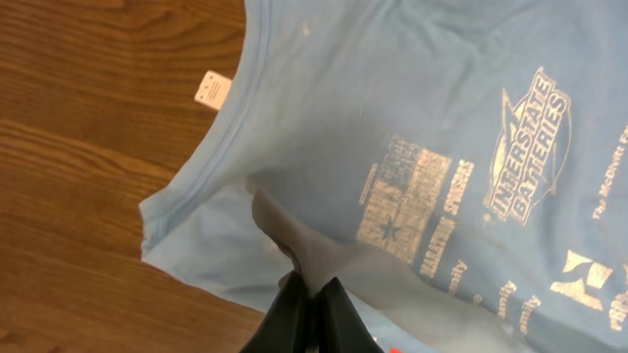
Q: I'm about to grab the small white sewn-in label at pixel [214, 86]. How wide is it?
A) 1 centimetre
B) 5 centimetres
C) 2 centimetres
A: C
Q: Depth reading at the small white sewn-in label at pixel [214, 86]?
A) 26 centimetres
B) 12 centimetres
C) 3 centimetres
D) 6 centimetres
A: A
Q: What distance is the fabric at pixel [422, 121] from the camera at?
A) 102 centimetres
B) 26 centimetres
C) 13 centimetres
D) 51 centimetres
A: B
